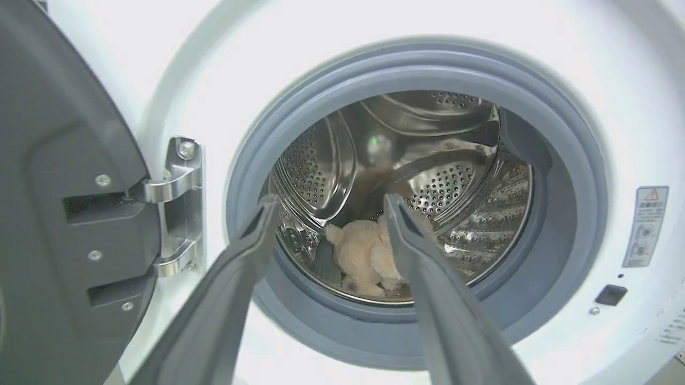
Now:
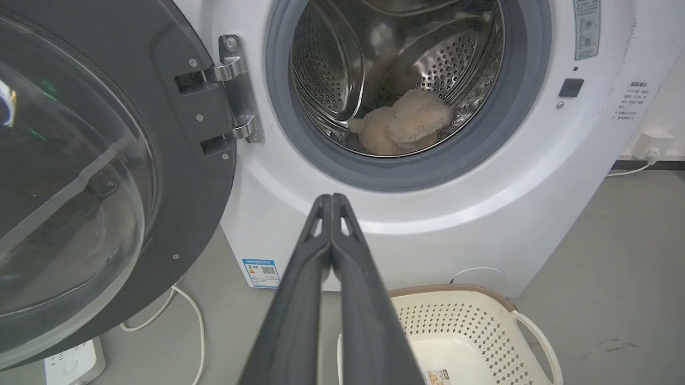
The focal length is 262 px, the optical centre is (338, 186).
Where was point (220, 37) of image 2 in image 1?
[173, 139]
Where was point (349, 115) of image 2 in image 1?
[329, 213]
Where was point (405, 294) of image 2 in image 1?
out of view
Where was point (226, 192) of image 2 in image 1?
[116, 354]
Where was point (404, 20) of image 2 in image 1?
[405, 137]
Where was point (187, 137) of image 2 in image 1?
[64, 282]
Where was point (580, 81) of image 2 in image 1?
[623, 290]
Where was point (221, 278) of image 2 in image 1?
out of view
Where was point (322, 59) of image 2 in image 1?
[312, 153]
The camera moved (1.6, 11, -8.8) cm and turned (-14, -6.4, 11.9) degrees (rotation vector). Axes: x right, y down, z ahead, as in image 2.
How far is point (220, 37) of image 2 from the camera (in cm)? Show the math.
Same point in image 1: (173, 139)
Lens distortion: small
Without the rotation = (173, 139) rotated by (14, 6.4, -11.9) degrees = (191, 108)
Shift in y = 108 - 37 = 71 px
Pixels from centre = 108 - 186 = -78 px
Depth = (focal length * move down - pixels from centre * move ahead) / shift = (262 * 11 - (-78) * (-8.8)) / 71 = (2882 - 686.4) / 71 = 2195.6 / 71 = 30.9 cm
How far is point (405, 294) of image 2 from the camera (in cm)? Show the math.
Same point in image 1: out of view, so can't triangulate
Depth by eye ≈ 46.2 cm
